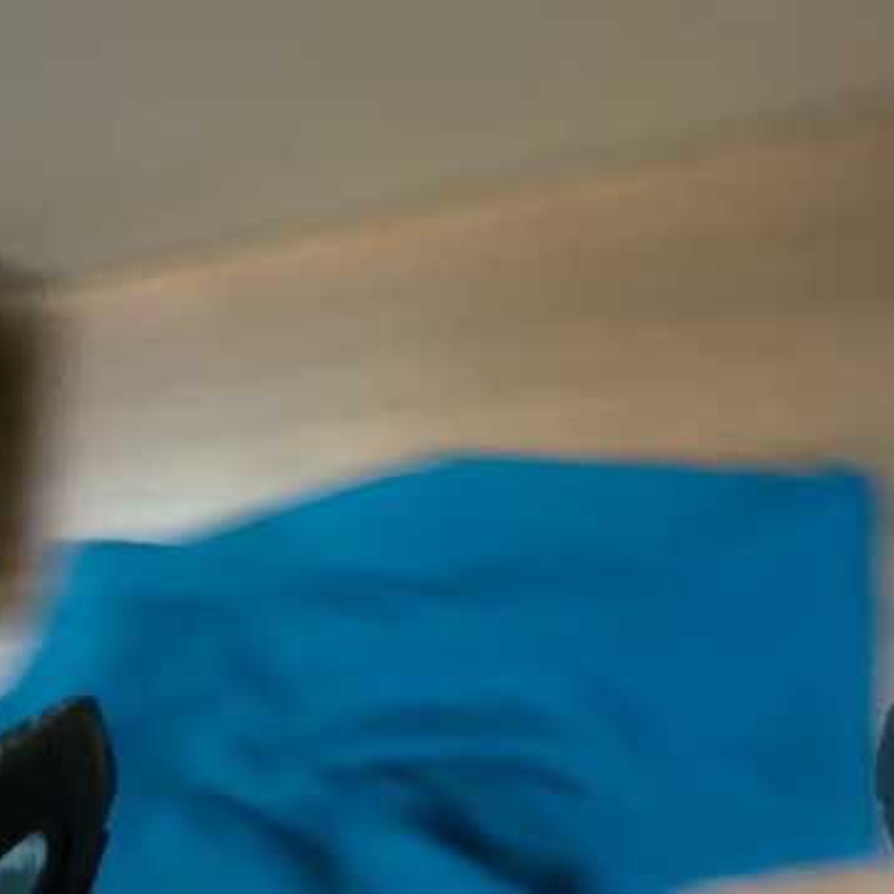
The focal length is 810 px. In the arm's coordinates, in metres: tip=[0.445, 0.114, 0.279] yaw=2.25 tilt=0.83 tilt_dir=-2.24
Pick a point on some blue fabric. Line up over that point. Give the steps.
Blue fabric: pixel (495, 679)
Spot straight below the gripper: (661, 759)
Gap right in the picture ≈ -0.078 m
Gap up in the picture ≈ 0.036 m
Picture right, in the arm's axes = (cos(yaw), sin(yaw)) = (cos(2.25), sin(2.25)) = (-0.628, 0.778)
Picture up, in the arm's axes = (-sin(yaw), cos(yaw)) = (-0.778, -0.628)
Move = gap right × picture right + gap up × picture up = -0.078 × (-0.628, 0.778) + 0.036 × (-0.778, -0.628) = (0.021, -0.083) m
New position = tip + move = (0.445, 0.114) + (0.021, -0.083) = (0.466, 0.031) m
Distance to move = √(0.021² + (-0.083)²) = 0.086 m
Lined up already (within 0.02 m)? 0.086 ≥ 0.02, so no
